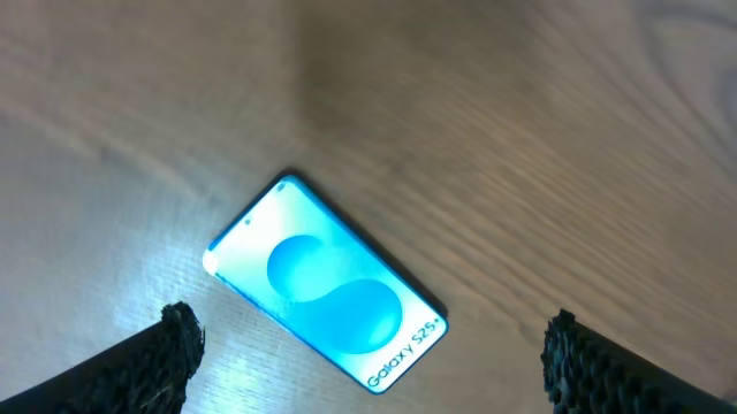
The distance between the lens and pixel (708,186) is 12 inches.
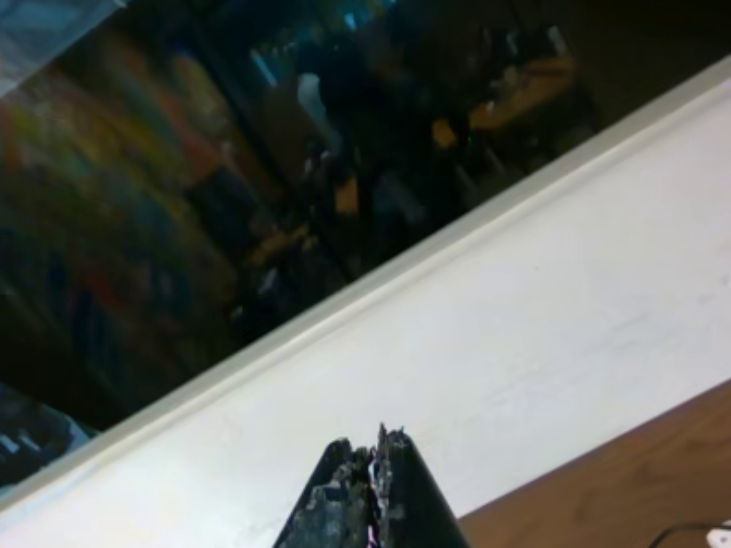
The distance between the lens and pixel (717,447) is 29 inches.
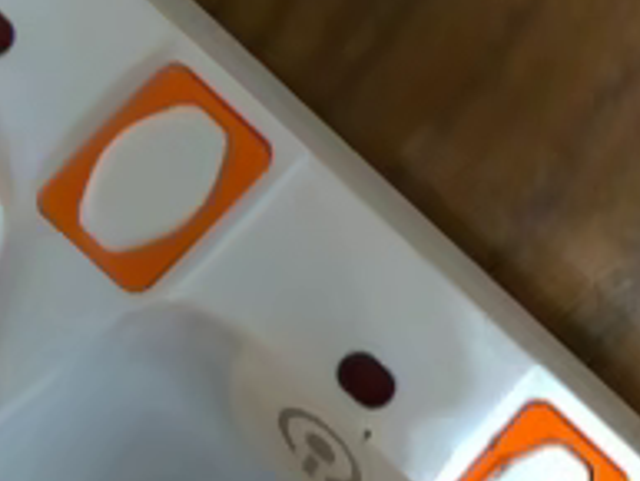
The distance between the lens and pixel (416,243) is 5 inches.
